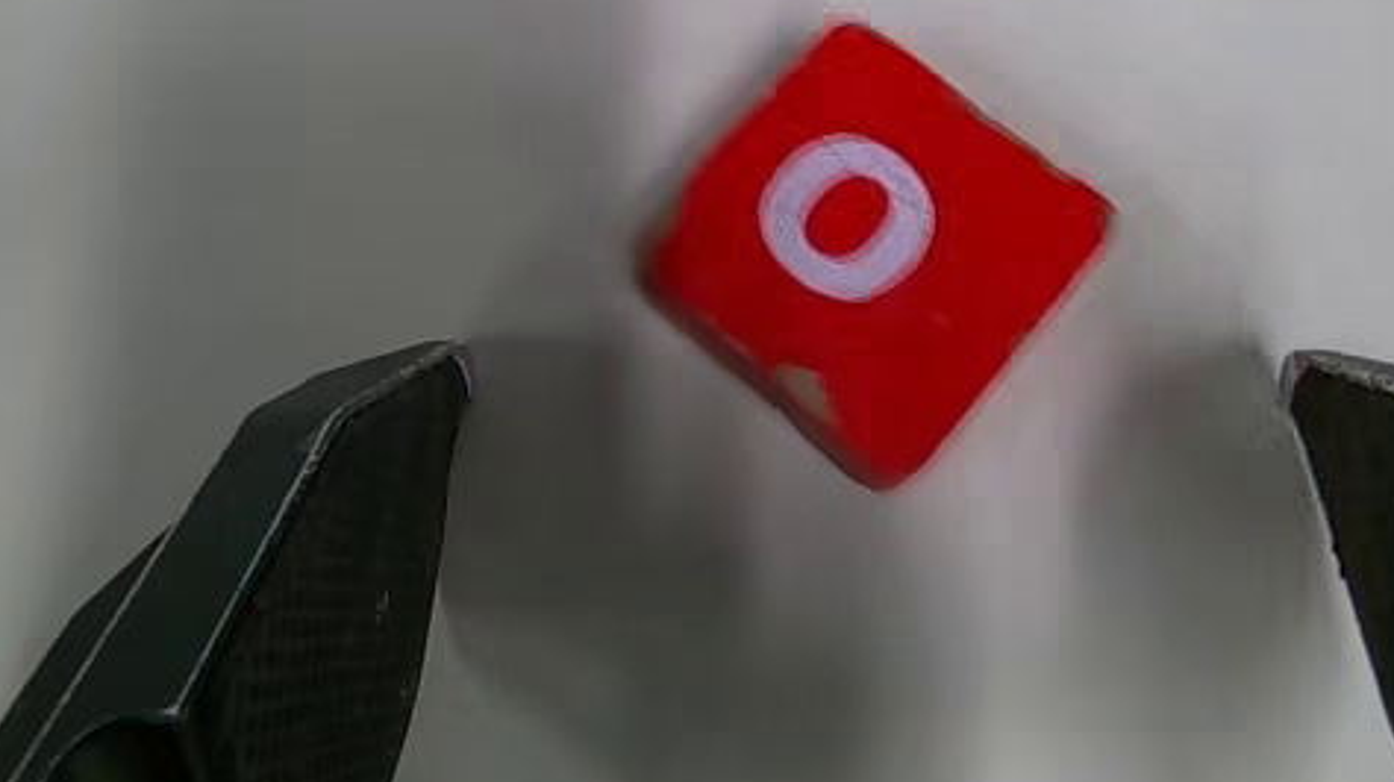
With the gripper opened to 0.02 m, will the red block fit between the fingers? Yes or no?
No
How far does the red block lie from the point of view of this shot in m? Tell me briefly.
Maybe 0.099 m.
